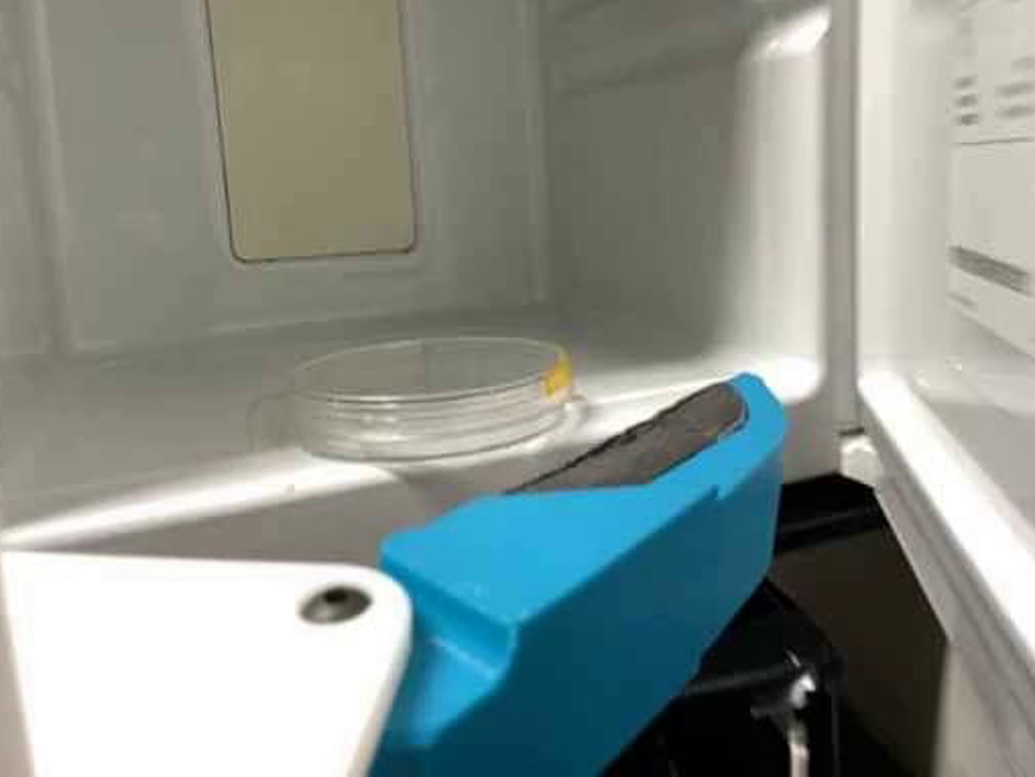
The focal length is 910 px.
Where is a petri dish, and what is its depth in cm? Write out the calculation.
Pixel: (428, 409)
Endpoints: (290, 413), (571, 386)
Size in pixels = sqrt((571 - 290)^2 + (413 - 386)^2) = 282 px
Actual size: about 8.7 cm
Depth = focal length * actual size / size in pixels = 910 * 8.7 / 282 = 28.1 cm
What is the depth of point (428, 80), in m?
0.517
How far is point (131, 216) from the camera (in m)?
0.465
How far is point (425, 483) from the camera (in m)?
0.267
